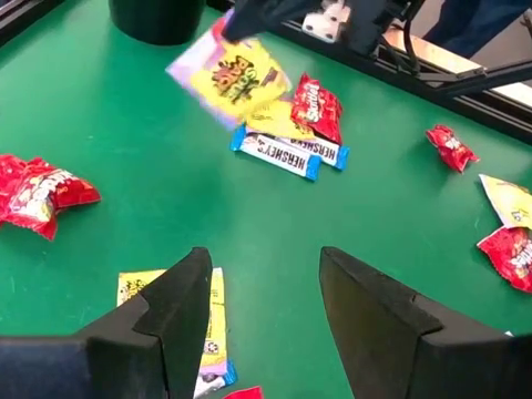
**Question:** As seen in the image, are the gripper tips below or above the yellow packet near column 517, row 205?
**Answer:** below

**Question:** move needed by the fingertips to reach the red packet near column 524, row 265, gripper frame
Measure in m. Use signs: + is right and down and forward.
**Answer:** 0.289, 0.133, 0.231

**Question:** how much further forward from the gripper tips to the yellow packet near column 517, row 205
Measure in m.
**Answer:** 0.293

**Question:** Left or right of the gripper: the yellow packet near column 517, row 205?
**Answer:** right

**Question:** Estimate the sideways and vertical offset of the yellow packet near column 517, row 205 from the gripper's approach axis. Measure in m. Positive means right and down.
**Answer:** 0.315, 0.089

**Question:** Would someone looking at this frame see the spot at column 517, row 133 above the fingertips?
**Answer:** yes

